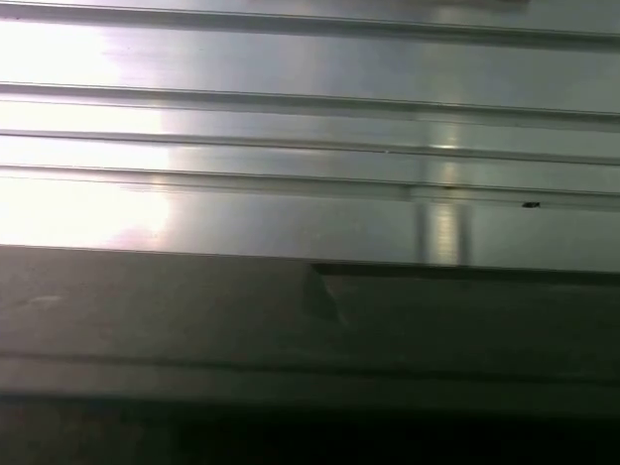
How far is the point at x=614, y=237 from me, looking through this camera? Tell me briefly. -> Around 21.1 cm.
how far between the point at x=72, y=158 and the point at x=178, y=134
Answer in a sentence. -> My estimate is 5.5 cm.
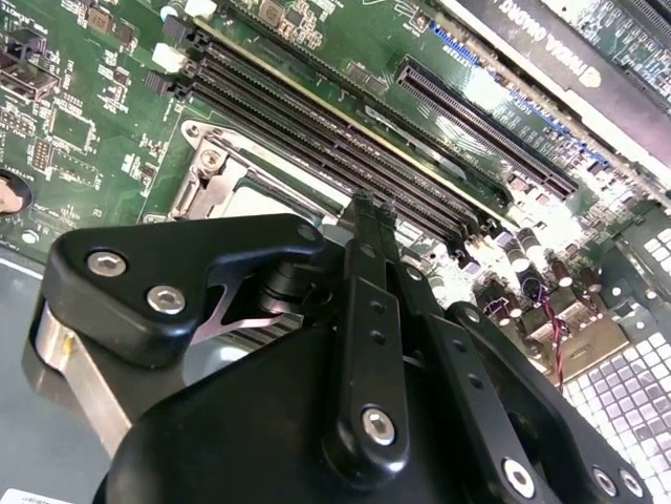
How far is the point at x=497, y=317 from me, looking through this camera? Tell me briefly. -> Around 21.8 cm.
how far between the point at x=555, y=219 and the point at x=296, y=225
Answer in a sentence. -> My estimate is 13.7 cm.
